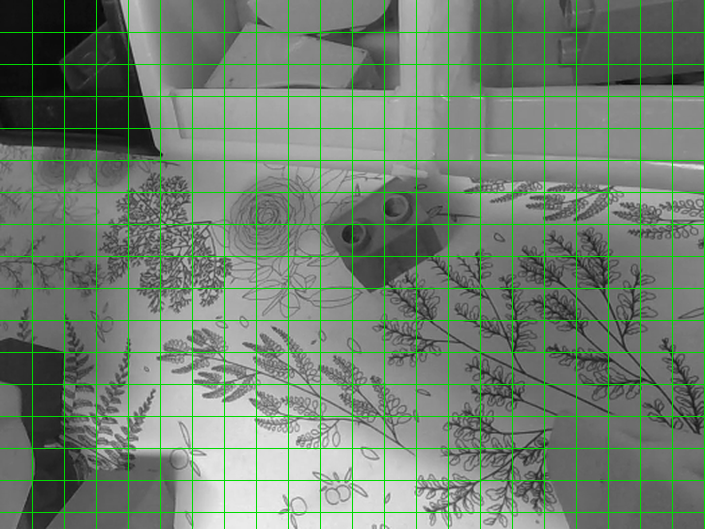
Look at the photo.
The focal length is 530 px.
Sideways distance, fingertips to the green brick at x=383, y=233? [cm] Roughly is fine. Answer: To line the gripper up with the green brick at x=383, y=233, it needs to move 3 cm to the right.
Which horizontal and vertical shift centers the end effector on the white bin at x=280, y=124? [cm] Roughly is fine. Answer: Relative to where the gripper currently aims, the white bin at x=280, y=124 lies 0 cm to the left and 3 cm up.
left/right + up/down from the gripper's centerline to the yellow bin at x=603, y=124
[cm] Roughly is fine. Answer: Pointing the fingers straight at the yellow bin at x=603, y=124 calls for a shift of 9 cm to the right and 4 cm up.
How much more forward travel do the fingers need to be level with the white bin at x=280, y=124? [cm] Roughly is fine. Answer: The fingertips would draw even with the white bin at x=280, y=124 after a forward move of 13 cm.
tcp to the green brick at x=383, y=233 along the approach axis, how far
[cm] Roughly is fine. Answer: Projected onto the approach axis, the distance from the fingertips to the green brick at x=383, y=233 comes to 9 cm.
